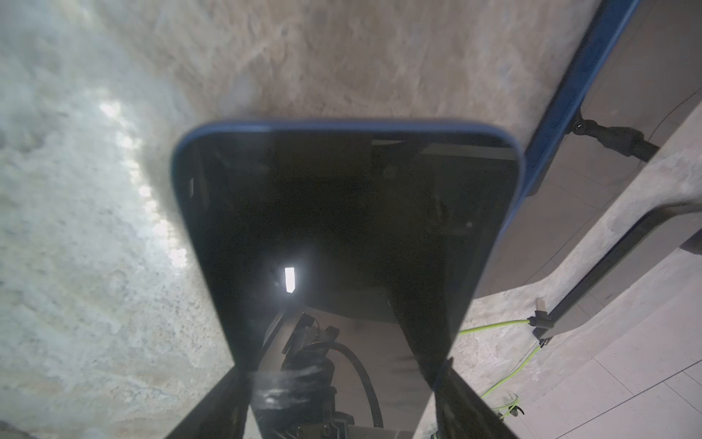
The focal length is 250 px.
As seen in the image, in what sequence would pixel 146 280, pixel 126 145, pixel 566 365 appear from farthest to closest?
pixel 566 365
pixel 146 280
pixel 126 145

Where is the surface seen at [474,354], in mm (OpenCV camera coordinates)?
(124, 108, 227)

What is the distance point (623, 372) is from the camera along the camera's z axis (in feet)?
1.528

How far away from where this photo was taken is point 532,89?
80 mm

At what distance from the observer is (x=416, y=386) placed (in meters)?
0.088

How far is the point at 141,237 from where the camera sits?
0.226 feet

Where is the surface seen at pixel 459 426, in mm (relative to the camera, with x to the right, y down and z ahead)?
(30, 47, 63)

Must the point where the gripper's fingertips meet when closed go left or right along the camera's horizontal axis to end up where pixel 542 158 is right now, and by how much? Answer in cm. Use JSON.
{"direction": "right", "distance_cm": 7.5}

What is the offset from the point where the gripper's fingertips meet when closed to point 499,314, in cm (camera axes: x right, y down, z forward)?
(12.3, 1.1, 9.4)

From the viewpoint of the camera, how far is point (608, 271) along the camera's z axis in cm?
18.8

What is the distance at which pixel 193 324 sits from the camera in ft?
0.309

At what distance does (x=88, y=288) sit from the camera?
0.073m

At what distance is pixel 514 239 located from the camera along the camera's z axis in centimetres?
12.7

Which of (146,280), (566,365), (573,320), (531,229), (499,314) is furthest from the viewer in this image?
(566,365)

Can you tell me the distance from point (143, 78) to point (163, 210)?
30mm

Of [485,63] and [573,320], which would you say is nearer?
[485,63]

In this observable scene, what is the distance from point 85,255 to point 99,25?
54 millimetres

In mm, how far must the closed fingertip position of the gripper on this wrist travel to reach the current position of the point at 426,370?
32

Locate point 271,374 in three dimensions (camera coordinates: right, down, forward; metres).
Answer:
(-0.023, 0.045, 0.083)

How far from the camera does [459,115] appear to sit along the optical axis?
77 mm

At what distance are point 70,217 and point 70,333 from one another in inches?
1.76

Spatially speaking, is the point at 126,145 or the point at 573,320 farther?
the point at 573,320

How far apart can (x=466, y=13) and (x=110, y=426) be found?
8.03 inches

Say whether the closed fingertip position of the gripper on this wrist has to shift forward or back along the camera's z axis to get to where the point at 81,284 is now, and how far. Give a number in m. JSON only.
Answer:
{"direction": "back", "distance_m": 0.024}

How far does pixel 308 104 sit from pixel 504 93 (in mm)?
63

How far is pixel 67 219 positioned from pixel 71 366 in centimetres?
6.2

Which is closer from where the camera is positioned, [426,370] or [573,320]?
[426,370]
